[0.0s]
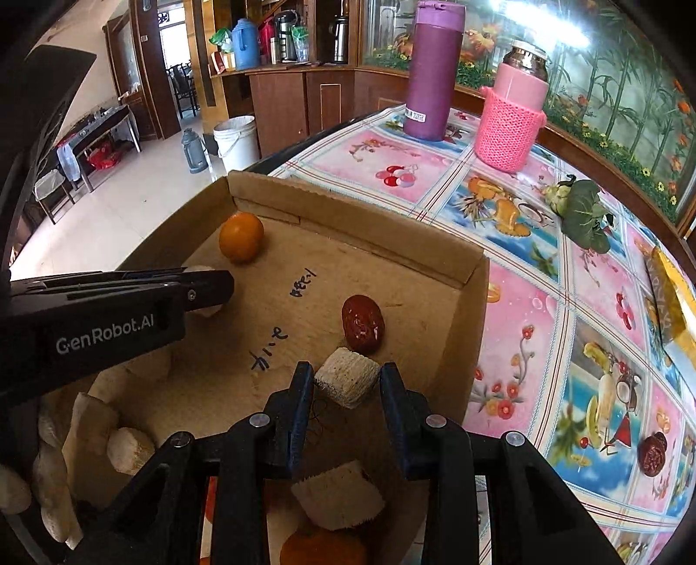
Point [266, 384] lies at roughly 13.0 cm from the camera.
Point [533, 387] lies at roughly 13.1 cm from the camera.
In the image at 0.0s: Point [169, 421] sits 11.3 cm from the camera.
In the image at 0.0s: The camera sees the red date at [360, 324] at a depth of 13.4 cm.
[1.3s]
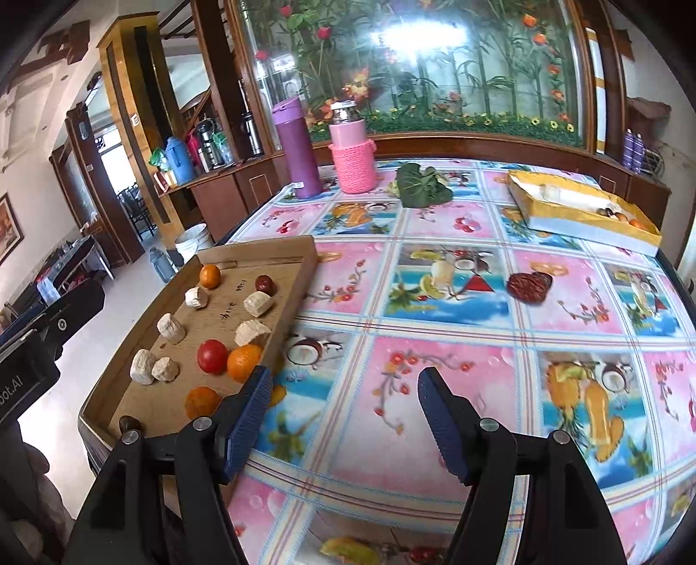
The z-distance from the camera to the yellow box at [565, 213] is 26.0 cm.
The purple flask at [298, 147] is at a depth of 47.3 cm.
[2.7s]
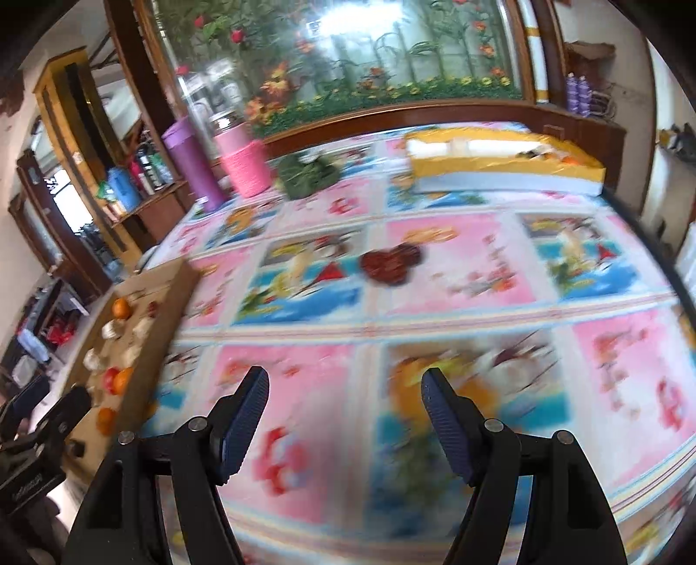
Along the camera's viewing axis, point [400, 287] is 21.7 cm out.
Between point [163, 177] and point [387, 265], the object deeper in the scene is point [163, 177].
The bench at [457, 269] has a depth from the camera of 21.3 cm.
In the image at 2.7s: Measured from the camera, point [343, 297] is 22.7 cm away.
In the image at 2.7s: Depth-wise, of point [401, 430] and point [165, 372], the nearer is point [401, 430].
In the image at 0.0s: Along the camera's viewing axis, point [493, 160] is 27.3 cm out.
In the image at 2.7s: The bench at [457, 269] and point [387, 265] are 6.2 cm apart.
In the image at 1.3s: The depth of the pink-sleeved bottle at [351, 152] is 43.9 cm.
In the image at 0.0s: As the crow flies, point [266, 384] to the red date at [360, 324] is 5.9 cm.
